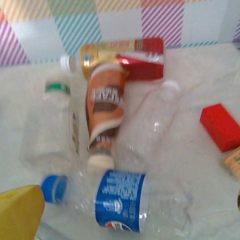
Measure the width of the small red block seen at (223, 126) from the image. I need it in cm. About 3.8 centimeters.
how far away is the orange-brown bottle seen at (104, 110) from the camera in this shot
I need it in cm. About 25.5 centimeters.
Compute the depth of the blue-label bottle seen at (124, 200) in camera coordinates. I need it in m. About 0.175 meters.
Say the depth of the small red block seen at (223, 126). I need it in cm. About 25.3 centimeters.
